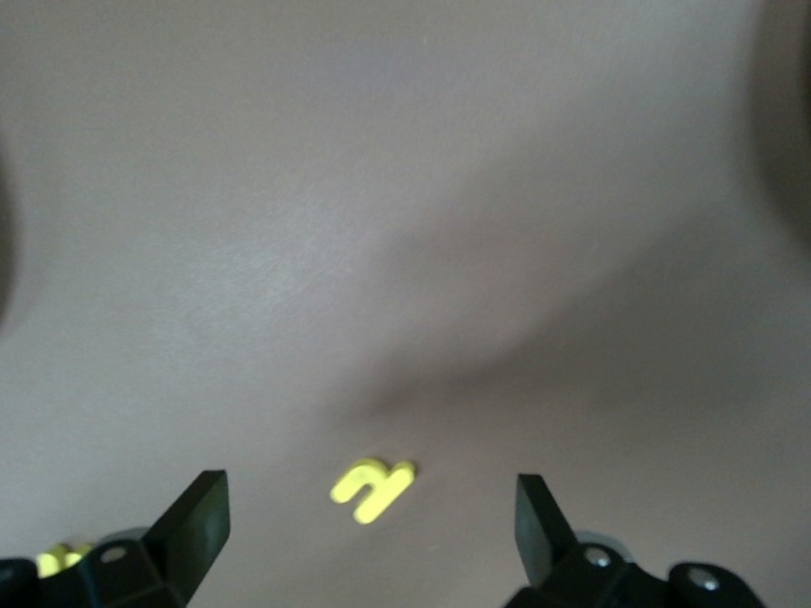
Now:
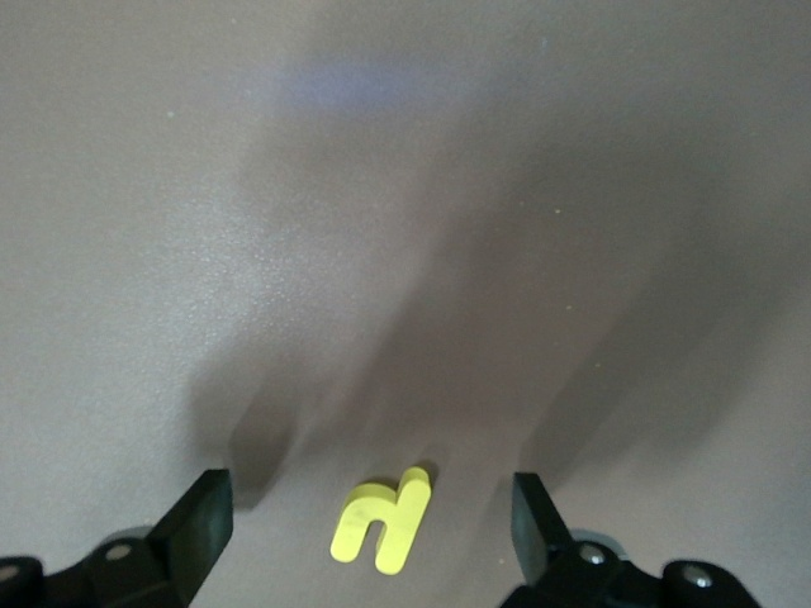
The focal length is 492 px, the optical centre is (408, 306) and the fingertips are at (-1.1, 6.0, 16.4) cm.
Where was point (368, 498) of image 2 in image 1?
[366, 467]
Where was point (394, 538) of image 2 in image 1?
[377, 498]
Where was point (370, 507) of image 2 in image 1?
[368, 473]
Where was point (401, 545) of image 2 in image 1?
[382, 503]
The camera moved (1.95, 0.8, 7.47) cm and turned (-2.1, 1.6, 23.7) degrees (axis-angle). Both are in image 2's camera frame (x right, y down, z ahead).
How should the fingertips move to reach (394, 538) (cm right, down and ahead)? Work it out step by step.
Match in image 1: (377, 498)
Lens distortion: small
With the camera's turn undone = (377, 498) rotated by (2.1, -1.6, -23.7) degrees = (439, 477)
Parallax in y = 477 − 538 = -61 px
Pixels from centre = 477 − 306 = 171 px
Depth = (focal length × move down − pixels from centre × move ahead) ÷ parallax = (492 × 0.8 − 171 × 7.47) ÷ (-61) = (393.6 − 1277.37) ÷ (-61) = -883.77 ÷ (-61) = 14.5 cm
Right of the camera = (x − centre x) × depth ÷ focal length = (394 − 408) × 14.5 ÷ 492 = -0.4 cm
Down from the camera = (y − centre y) × depth ÷ focal length = (538 − 306) × 14.5 ÷ 492 = 6.8 cm
From the fingertips = (right, down, depth) − fingertips = (-0.4, 6.8, 14.5) − (-1.1, 6.0, 16.4) = (0.7, 0.8, -1.9) cm
Would closing now pinch that exact spot? yes
